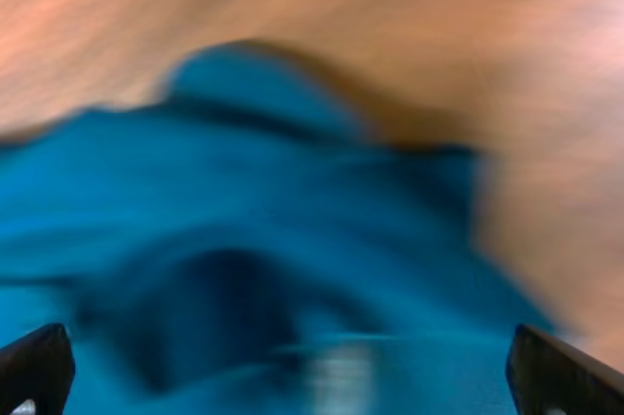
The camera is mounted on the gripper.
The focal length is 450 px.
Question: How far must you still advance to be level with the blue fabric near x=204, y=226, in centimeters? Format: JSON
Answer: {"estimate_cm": 10.9}

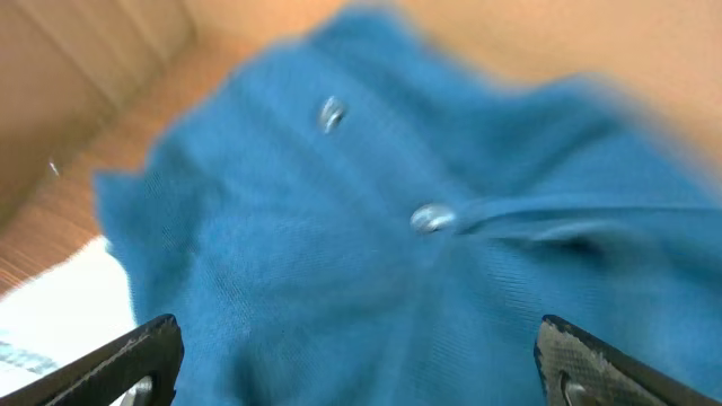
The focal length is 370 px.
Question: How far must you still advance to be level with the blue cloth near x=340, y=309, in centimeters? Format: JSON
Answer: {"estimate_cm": 6.8}

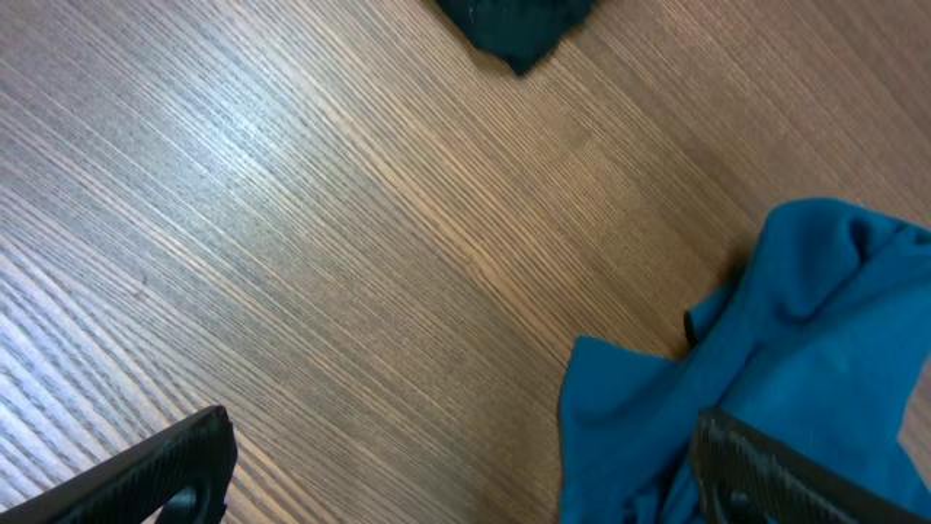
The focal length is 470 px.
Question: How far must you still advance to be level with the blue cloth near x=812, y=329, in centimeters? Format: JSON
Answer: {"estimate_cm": 10.7}

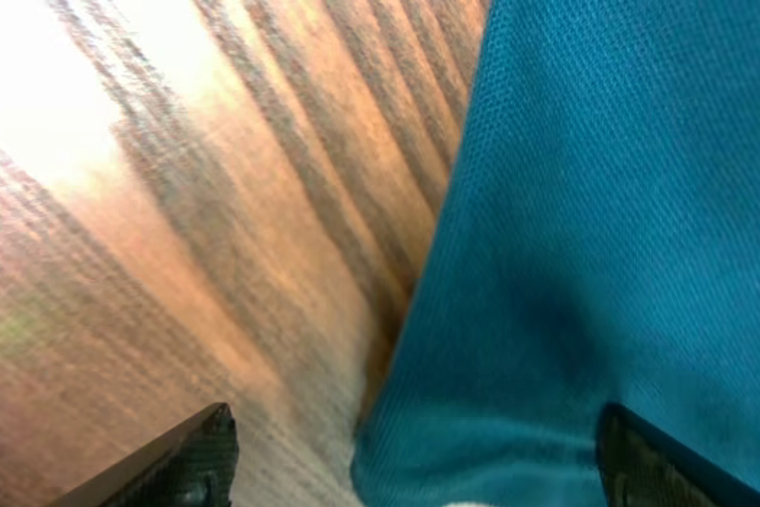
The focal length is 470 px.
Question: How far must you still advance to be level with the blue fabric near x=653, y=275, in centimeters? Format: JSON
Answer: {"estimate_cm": 1.4}

